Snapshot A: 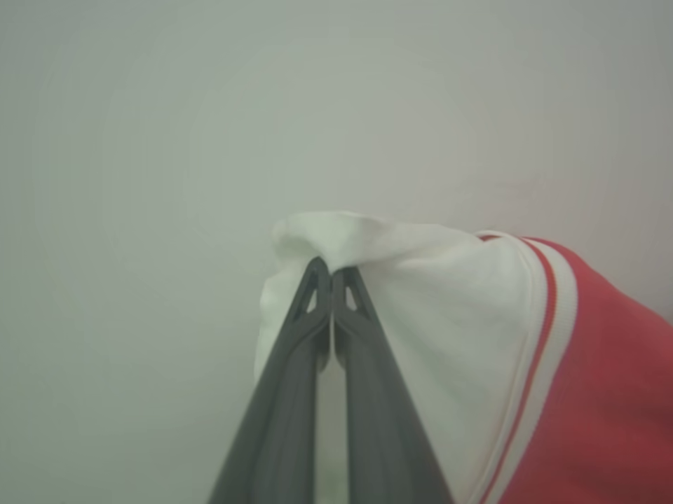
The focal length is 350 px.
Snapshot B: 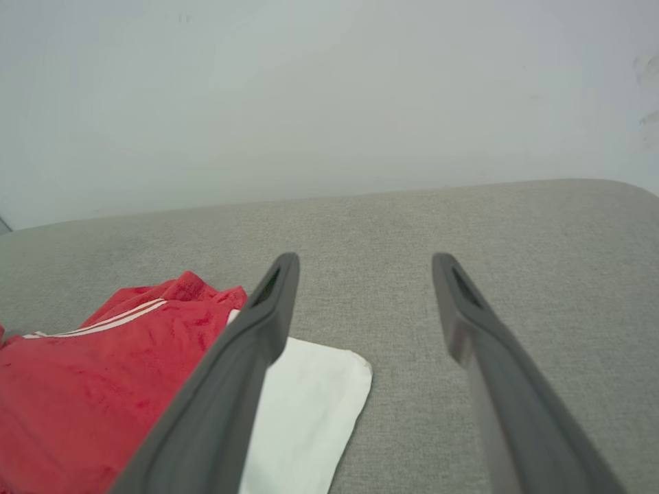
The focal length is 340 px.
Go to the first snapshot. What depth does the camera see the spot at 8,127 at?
About 199 mm.

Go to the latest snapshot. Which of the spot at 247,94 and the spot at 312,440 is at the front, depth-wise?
The spot at 312,440.

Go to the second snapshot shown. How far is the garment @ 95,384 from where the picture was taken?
About 247 mm.

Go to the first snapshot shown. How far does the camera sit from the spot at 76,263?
About 223 mm.

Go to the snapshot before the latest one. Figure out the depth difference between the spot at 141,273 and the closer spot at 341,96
About 36 mm.

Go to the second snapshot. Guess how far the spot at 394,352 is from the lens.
About 261 mm.

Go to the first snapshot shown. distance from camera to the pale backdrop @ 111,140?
About 199 mm.

